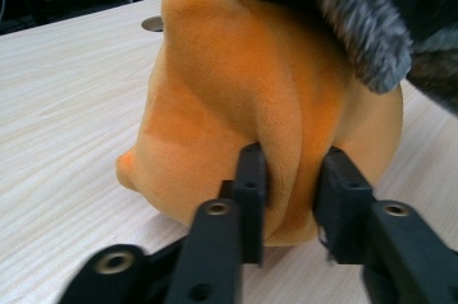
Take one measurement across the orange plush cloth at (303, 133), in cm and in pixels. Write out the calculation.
True span ≈ 11.9 cm
Edges: (150, 90), (391, 159)
Span in pixels = √((391 − 150)² + (159 − 90)²) = 251 px
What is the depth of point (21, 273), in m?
0.140
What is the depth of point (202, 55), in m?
0.109
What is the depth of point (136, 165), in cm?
13.1
